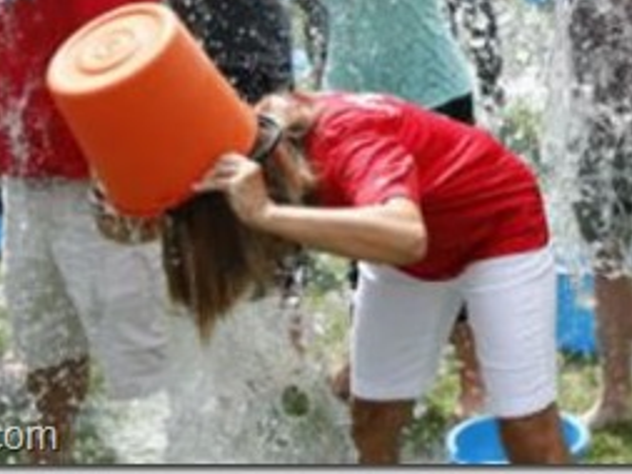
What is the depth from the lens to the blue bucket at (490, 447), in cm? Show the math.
Edges: (445, 440), (591, 438)
Real size across the line of sight ≈ 34.9 cm
Size in pixels = √((591 − 445)² + (440 − 438)²) = 146 px
Focal length ≈ 1940 px
Depth = focal length × real size / size in pixels = 1940 × 34.9 / 146 = 463.7 cm
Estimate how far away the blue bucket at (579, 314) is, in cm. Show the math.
Edges: (574, 275), (577, 357)
Real size across the line of sight ≈ 23.5 cm
Size in pixels = √((577 − 574)² + (357 − 275)²) = 82 px
Depth = focal length × real size / size in pixels = 1940 × 23.5 / 82 = 556.0 cm
